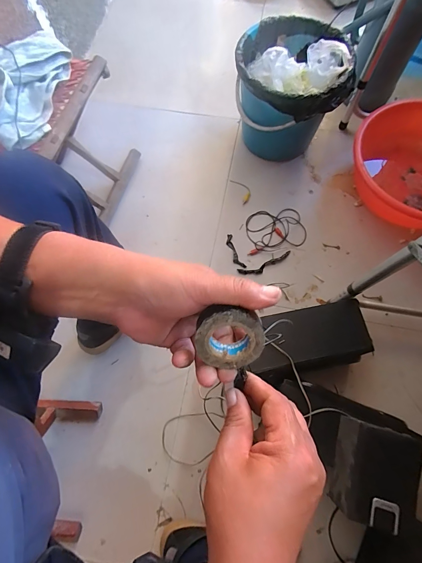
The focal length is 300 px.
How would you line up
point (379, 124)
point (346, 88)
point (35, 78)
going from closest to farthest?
point (35, 78) < point (346, 88) < point (379, 124)

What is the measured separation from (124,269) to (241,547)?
0.196 metres

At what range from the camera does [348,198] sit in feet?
2.794

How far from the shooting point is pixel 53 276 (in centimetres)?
23.9

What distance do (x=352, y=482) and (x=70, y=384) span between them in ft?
2.020

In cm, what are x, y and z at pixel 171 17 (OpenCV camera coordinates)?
(-15.0, -99.6, 114.4)

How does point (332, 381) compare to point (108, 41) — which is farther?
point (108, 41)

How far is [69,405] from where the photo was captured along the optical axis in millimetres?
692

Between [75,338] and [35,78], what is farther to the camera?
[75,338]

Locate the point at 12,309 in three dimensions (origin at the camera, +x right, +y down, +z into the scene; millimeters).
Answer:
(-158, 22, 241)

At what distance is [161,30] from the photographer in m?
1.150

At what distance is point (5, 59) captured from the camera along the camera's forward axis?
606mm

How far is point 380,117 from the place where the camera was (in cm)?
79.5

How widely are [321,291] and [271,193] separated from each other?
0.312 m

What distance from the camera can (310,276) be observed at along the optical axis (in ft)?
2.612

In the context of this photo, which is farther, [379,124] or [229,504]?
[379,124]

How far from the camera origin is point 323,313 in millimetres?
648

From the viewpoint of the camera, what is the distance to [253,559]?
17.8cm

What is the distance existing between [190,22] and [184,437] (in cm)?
140.2

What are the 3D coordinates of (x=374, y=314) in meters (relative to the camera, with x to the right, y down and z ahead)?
(0.407, 0.081, 0.755)

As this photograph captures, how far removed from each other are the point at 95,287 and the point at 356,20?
962mm

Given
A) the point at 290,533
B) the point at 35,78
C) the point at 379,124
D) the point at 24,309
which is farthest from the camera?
the point at 379,124

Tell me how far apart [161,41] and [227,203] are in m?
0.779
